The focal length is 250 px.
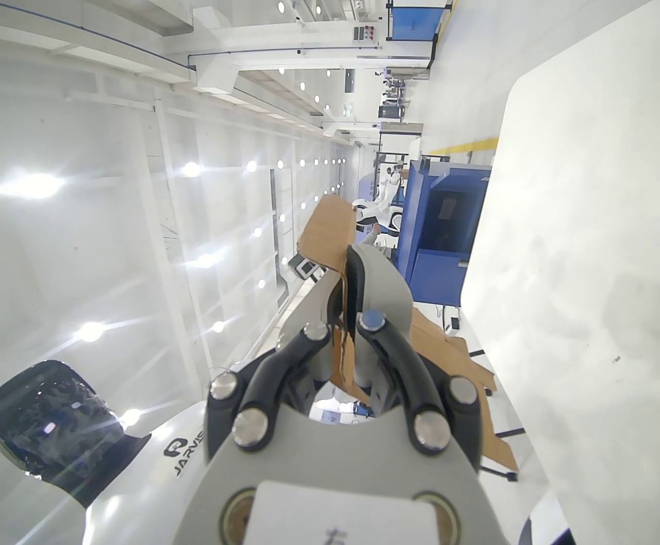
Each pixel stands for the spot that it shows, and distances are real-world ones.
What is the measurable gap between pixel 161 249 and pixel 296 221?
411.0 cm

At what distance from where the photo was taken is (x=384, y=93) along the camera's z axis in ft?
20.039

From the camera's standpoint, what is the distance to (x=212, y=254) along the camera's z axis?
4600 millimetres

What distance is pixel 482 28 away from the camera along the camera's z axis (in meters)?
2.518

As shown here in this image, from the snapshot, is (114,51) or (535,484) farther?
(114,51)

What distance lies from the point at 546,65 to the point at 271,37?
510.1 centimetres

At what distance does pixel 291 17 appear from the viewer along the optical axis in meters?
4.998

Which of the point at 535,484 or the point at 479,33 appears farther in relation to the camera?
the point at 479,33

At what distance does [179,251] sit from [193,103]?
2558mm

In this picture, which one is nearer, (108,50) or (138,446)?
(138,446)

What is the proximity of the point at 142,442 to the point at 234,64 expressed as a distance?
522.8cm

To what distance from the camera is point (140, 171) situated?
3378mm

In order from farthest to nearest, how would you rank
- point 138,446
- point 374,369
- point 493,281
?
point 493,281 → point 138,446 → point 374,369

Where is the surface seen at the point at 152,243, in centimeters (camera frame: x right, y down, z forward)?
(-281.4, -23.5, 357.0)

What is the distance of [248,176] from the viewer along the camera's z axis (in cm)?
550.9

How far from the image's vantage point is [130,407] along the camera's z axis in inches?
128.04

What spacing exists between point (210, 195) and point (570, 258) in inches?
201.22

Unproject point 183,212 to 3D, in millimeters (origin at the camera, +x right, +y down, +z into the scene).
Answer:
(-2600, -783, 4014)

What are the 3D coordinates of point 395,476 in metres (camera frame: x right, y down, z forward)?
(0.012, 0.046, 0.050)

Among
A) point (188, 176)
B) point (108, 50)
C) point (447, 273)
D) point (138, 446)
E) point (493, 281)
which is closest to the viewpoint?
point (138, 446)

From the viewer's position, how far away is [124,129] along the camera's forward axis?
10.312 feet

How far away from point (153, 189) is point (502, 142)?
14.620 feet

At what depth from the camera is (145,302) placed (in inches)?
137.49
